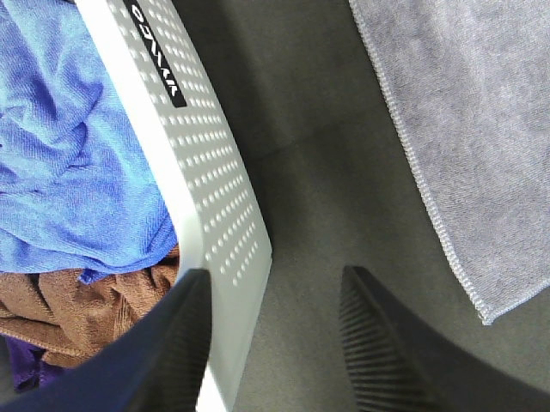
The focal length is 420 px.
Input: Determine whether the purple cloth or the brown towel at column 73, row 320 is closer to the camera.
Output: It's the brown towel.
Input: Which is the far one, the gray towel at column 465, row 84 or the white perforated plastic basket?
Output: The gray towel, I'd say.
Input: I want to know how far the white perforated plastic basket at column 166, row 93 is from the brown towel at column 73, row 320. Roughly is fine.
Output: 17cm
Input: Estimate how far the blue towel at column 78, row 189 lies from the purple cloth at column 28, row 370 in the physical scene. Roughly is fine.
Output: Straight line: 16cm.
